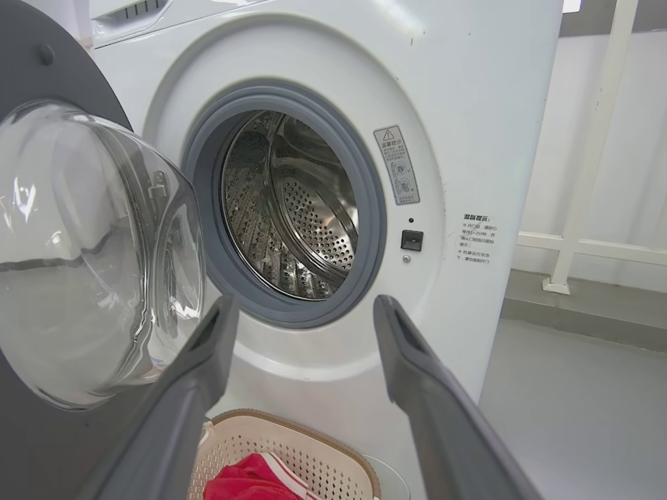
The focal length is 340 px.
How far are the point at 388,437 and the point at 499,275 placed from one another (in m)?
0.274

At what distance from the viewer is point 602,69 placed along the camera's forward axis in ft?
2.842

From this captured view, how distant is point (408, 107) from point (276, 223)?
0.529 m

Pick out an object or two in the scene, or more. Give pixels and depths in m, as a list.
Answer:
- white railing (615, 250): 1.025 m

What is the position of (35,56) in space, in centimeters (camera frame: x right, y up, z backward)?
(-22.3, 14.6, -22.2)

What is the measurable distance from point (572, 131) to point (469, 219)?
3.016ft

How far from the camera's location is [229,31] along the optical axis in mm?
376

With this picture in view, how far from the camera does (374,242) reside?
39.8 cm

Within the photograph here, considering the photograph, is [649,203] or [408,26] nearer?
[408,26]

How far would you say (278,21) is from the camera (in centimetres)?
34.7

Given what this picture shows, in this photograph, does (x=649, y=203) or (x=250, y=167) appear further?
(x=649, y=203)

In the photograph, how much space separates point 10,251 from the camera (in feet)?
0.607

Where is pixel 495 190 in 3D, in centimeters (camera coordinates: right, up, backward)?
(14.1, 5.2, -31.6)

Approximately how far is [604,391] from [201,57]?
1.085m

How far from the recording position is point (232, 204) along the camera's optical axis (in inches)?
24.36

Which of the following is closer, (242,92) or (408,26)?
(408,26)

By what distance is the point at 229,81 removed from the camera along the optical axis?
0.406m

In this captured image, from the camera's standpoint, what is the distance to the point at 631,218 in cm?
104.5
